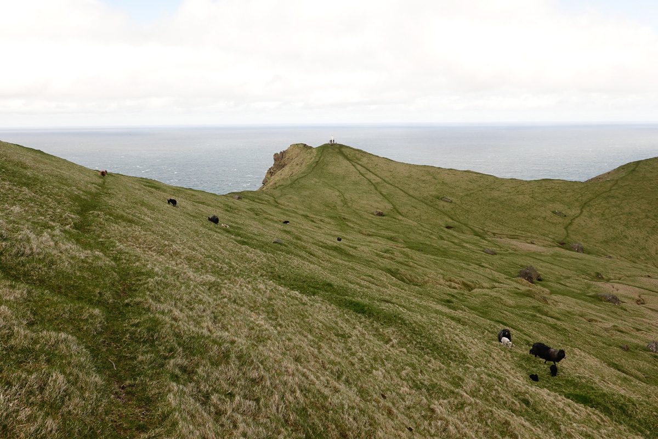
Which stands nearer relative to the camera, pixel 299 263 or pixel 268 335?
pixel 268 335

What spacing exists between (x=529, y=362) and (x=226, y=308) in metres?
29.5

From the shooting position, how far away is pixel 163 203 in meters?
46.4

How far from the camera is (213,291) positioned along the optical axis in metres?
22.7

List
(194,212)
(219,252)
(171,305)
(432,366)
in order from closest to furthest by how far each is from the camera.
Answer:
(171,305)
(432,366)
(219,252)
(194,212)

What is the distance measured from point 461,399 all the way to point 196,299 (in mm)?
19383

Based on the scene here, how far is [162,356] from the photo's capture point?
1331 cm

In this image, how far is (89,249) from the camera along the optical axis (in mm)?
21016

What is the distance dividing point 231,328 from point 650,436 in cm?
3242

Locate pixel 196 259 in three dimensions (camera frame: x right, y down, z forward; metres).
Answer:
(-12.76, 3.82, 27.83)

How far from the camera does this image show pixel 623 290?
2936 inches

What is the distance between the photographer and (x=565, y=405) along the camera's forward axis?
73.9ft

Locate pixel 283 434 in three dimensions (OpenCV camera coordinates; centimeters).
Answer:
(-176, 840, 1131)

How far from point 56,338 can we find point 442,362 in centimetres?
2481

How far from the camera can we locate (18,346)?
33.6 feet

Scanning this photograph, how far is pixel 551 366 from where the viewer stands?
91.6ft

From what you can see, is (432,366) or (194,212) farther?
(194,212)

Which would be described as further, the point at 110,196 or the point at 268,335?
the point at 110,196

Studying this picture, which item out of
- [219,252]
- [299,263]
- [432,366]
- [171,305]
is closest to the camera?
[171,305]

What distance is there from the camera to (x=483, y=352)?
91.4 ft

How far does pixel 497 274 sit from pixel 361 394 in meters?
65.1

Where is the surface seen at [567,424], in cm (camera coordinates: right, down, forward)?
(1661, 1425, 2017)

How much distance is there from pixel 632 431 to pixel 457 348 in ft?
42.2
